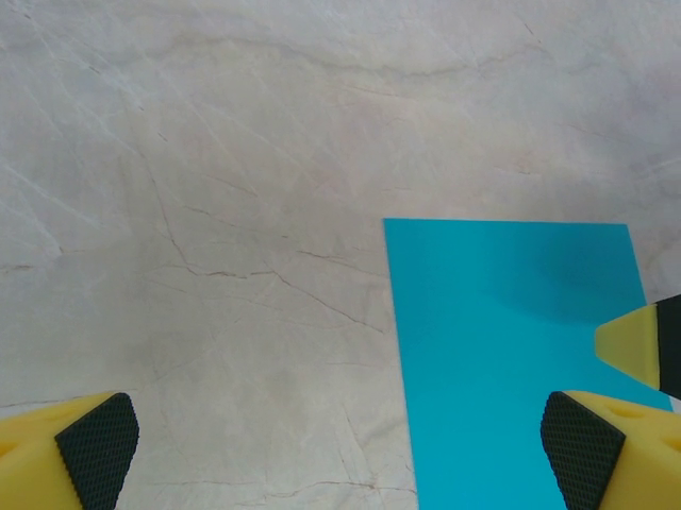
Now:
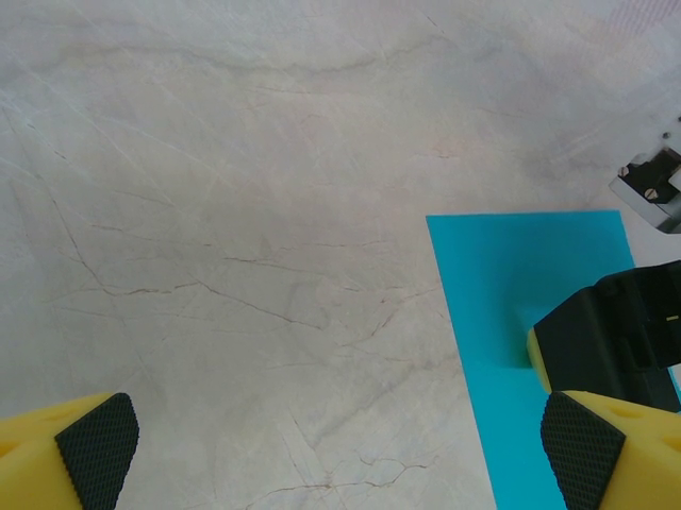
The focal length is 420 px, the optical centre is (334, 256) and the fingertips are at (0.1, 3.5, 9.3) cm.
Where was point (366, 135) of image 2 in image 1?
[449, 143]
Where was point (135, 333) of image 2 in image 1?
[211, 312]
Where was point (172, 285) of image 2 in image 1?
[249, 271]
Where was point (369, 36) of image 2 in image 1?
[463, 42]
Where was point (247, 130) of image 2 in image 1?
[333, 128]
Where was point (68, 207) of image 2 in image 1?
[165, 187]
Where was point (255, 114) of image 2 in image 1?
[343, 112]
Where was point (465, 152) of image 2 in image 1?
[547, 170]
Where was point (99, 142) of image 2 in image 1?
[197, 128]
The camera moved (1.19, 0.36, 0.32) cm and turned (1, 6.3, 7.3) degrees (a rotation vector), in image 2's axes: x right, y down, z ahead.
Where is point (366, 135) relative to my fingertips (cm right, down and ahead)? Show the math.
Same point in image 1: (449, 143)
Lens distortion: small
With the camera's turn undone = (449, 143) rotated by (-1, -6.3, -7.3) degrees = (386, 143)
Shift in x = 386 - 366 = 20 px
Pixels from centre = 386 - 334 = 52 px
Depth = (focal length * move right - pixels from centre * move ahead) / shift = (420 * 1.19 - 52 * 0.32) / 20 = (499.8 - 16.64) / 20 = 483.16 / 20 = 24.2 cm
Right of the camera = (x - centre x) * depth / focal length = (366 - 334) * 24.2 / 420 = 1.8 cm
Down from the camera = (y - centre y) * depth / focal length = (135 - 256) * 24.2 / 420 = -7.0 cm
From the fingertips = (right, down, depth) - fingertips = (1.8, -7.0, 24.2) - (0.1, 3.5, 9.3) = (1.7, -10.5, 14.9) cm
Between the fingers? no
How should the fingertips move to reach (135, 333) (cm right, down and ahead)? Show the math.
Same point in image 1: (211, 312)
Lens distortion: small
With the camera's turn undone = (211, 312) rotated by (-1, -6.3, -7.3) degrees = (168, 341)
Shift in x = 168 - 135 = 33 px
Pixels from centre = 168 - 334 = -166 px
Depth = (focal length * move right - pixels from centre * move ahead) / shift = (420 * 1.19 - (-166) * 0.32) / 33 = (499.8 - (-53.12)) / 33 = 552.92 / 33 = 16.8 cm
Right of the camera = (x - centre x) * depth / focal length = (135 - 334) * 16.8 / 420 = -8.0 cm
Down from the camera = (y - centre y) * depth / focal length = (333 - 256) * 16.8 / 420 = 3.1 cm
From the fingertips = (right, down, depth) - fingertips = (-8.0, 3.1, 16.8) - (0.1, 3.5, 9.3) = (-8.1, -0.4, 7.5) cm
Between the fingers? no
